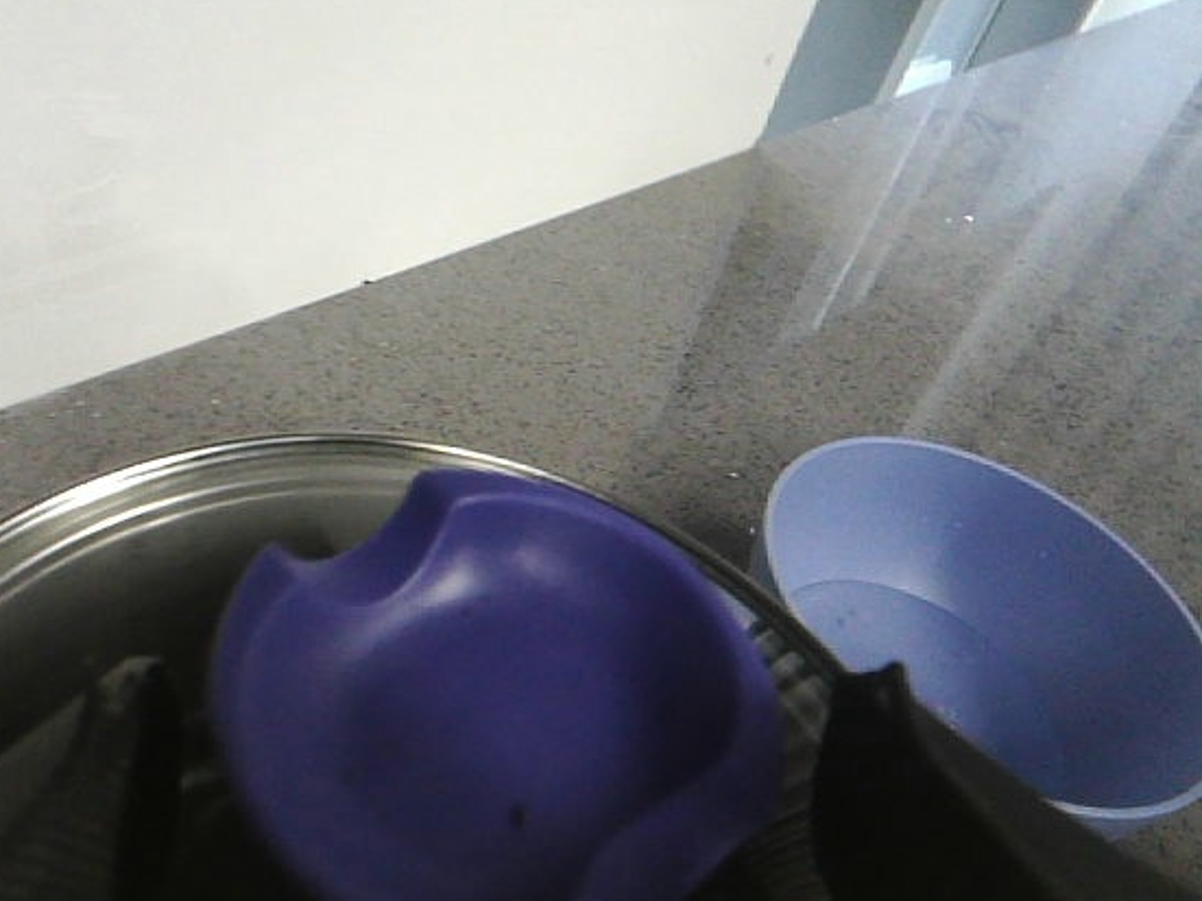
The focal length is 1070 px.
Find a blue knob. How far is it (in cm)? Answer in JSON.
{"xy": [498, 721], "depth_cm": 11.9}
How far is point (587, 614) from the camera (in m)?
0.13
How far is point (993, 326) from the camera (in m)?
0.61
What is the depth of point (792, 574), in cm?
39.4
